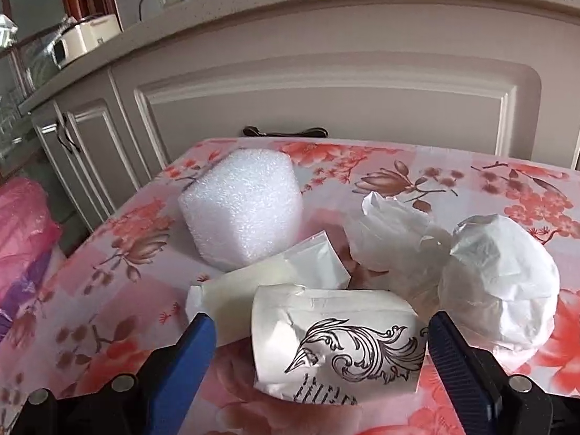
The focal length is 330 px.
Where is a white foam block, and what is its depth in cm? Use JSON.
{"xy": [241, 213], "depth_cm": 18.7}
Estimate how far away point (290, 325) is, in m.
0.12
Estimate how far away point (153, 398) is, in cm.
6.7
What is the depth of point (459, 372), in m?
0.08
